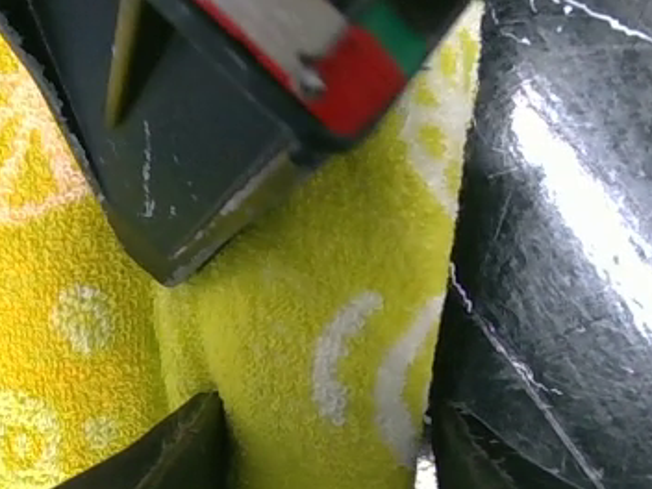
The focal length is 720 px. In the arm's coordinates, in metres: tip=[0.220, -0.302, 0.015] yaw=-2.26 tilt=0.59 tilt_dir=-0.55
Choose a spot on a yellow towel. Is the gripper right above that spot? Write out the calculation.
Yellow towel: pixel (23, 349)
Going straight down, the gripper lands at: (330, 422)
Gap right in the image: about -0.060 m
Gap up in the image: about 0.016 m
Image right, in the arm's axes = (cos(yaw), sin(yaw)) = (cos(-2.26), sin(-2.26)) = (-0.636, -0.772)
Image up, in the arm's axes = (-sin(yaw), cos(yaw)) = (0.772, -0.636)
Move = gap right * image right + gap up * image up = -0.060 * (-0.636, -0.772) + 0.016 * (0.772, -0.636) = (0.051, 0.036) m
New position = tip + move = (0.220, -0.302) + (0.051, 0.036) = (0.271, -0.266) m
Length of the move = sqrt(0.051^2 + 0.036^2) = 0.062 m
Lined up (within 0.02 m)? 0.062 >= 0.02, so no
